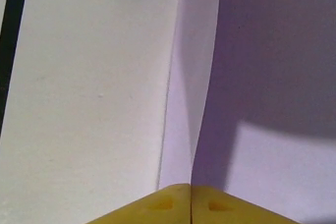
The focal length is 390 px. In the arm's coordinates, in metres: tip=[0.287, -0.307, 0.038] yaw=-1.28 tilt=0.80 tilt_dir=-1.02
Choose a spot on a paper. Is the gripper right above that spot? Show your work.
Paper: at (310, 71)
Spot straight below the gripper: (116, 160)
Error right in the image ≈ 0.100 m
Error up in the image ≈ 0.007 m
Image right, in the arm's axes = (cos(yaw), sin(yaw)) = (cos(-1.28), sin(-1.28)) = (0.287, -0.958)
Image up, in the arm's axes = (-sin(yaw), cos(yaw)) = (0.958, 0.287)
Move = error right · image right + error up · image up = 0.100 · (0.287, -0.958) + 0.007 · (0.958, 0.287) = (0.035, -0.094) m
Goal = tip + move = (0.287, -0.307) + (0.035, -0.094) = (0.322, -0.401) m
Distance to move = √(0.035² + (-0.094)²) = 0.100 m
Lined up (within 0.02 m)? 0.100 ≥ 0.02, so no
